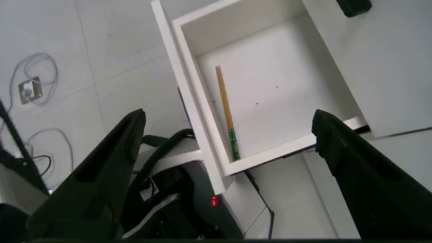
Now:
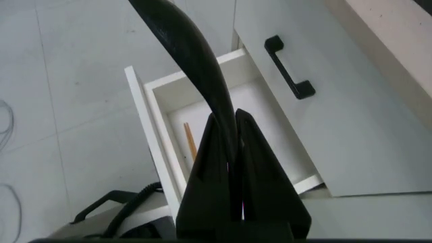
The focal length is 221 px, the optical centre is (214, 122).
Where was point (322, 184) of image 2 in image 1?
[366, 126]
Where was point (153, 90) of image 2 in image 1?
[182, 26]
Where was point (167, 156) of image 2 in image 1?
[196, 95]
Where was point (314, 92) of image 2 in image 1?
[369, 7]
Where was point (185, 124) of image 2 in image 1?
[217, 67]
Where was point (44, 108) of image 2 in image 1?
[82, 59]
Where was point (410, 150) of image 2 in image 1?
out of view
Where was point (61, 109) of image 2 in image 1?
[96, 60]
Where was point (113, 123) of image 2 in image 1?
[145, 74]
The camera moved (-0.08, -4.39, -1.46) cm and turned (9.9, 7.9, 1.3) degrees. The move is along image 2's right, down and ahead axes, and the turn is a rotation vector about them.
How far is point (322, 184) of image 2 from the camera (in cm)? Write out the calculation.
In image 1: (366, 126)
Lens distortion: small
Corrected for the turn = (366, 126) rotated by (-9.9, -7.9, -1.3) degrees = (327, 160)
Shift in y = 160 - 184 = -24 px
Pixels from centre = 160 - 122 = 38 px
Depth = (focal length · move down - pixels from centre · move ahead) / shift = (221 · (-4.39) - 38 · (-1.46)) / (-24) = (-970.19 - (-55.48)) / (-24) = -914.71 / (-24) = 38.1 cm
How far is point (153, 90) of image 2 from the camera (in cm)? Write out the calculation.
In image 1: (182, 26)
Lens distortion: small
Corrected for the turn = (182, 26) rotated by (-9.9, -7.9, -1.3) degrees = (151, 68)
Shift in y = 68 - 90 = -22 px
Pixels from centre = 68 - 122 = -54 px
Depth = (focal length · move down - pixels from centre · move ahead) / shift = (221 · (-4.39) - (-54) · (-1.46)) / (-22) = (-970.19 - 78.84) / (-22) = -1049.03 / (-22) = 47.7 cm
